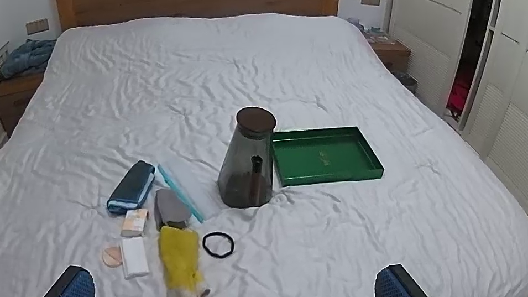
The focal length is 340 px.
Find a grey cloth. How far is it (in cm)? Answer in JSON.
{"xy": [170, 207], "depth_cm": 78.9}
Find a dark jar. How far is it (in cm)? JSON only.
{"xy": [246, 159], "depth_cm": 77.8}
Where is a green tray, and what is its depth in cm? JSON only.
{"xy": [357, 173], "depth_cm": 90.9}
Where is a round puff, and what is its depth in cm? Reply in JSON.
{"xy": [110, 255], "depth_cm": 72.3}
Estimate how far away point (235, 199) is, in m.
0.844
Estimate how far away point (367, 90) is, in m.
1.325
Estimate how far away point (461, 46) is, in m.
1.615
